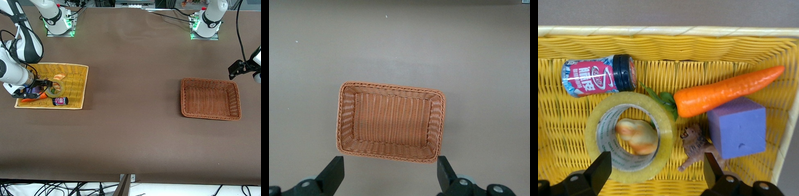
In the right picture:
Input: Quick check: how far is the lion toy at (695,144) from the carrot at (721,91)?
Output: I get 9.0 cm.
Input: what is distance between the purple cube at (738,127) and the tape at (636,173)
Output: The distance is about 13.8 cm.
Input: Depth of the lion toy at (695,144) from the viewer?
Output: Roughly 23.7 cm.
Input: How far from the camera would you say the black-and-pink can at (597,75) is?
Output: Depth: 18.2 cm.
Input: What distance is the point at (649,14) from the camera at?
Output: Somewhere near 20.9 cm.
Input: I'd like the distance from the camera to the tape at (636,173).
Output: Somewhere near 19.0 cm.
Input: Work out how far the purple cube at (738,127) is from the camera's viewpoint.
Output: It's roughly 19.7 cm from the lens.
Input: How far back from the lens is the carrot at (721,91)?
Output: Somewhere near 20.3 cm.
